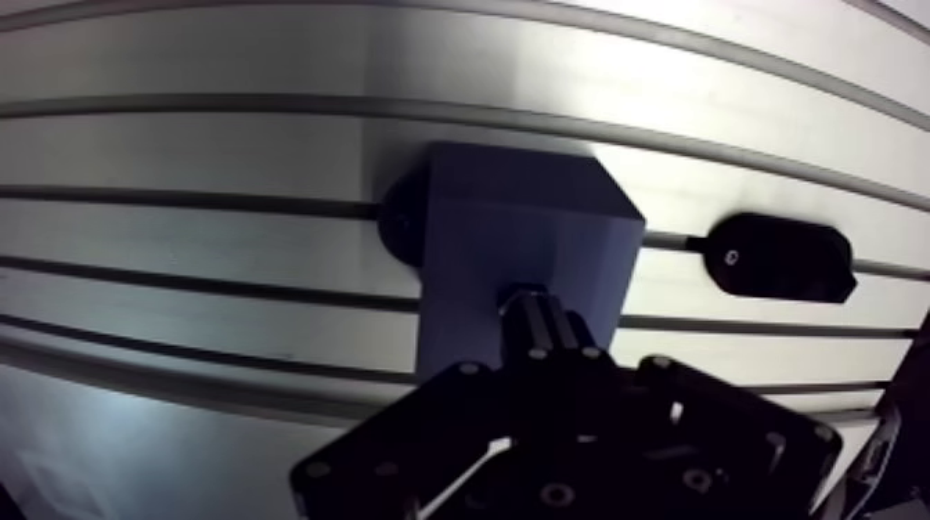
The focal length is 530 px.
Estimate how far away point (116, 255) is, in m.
0.257
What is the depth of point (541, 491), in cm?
8.1
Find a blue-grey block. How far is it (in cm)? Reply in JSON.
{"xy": [534, 220], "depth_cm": 17.2}
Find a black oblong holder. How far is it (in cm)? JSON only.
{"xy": [779, 259], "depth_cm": 23.1}
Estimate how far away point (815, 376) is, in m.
0.300
